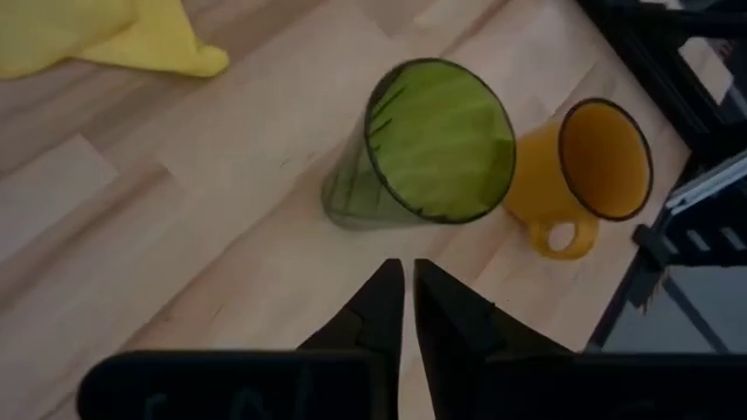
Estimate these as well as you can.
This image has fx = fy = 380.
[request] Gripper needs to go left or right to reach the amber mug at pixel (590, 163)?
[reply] right
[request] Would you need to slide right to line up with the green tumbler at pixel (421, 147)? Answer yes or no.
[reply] Yes.
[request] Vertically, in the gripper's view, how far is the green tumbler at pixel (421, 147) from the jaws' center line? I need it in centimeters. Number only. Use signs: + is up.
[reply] +0.8
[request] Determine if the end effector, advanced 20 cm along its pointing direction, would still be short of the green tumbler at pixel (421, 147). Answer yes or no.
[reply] No.
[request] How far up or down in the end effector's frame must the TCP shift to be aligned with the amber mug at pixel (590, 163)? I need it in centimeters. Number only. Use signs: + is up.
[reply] -2.6
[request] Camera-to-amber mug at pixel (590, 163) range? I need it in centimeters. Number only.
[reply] 37.9
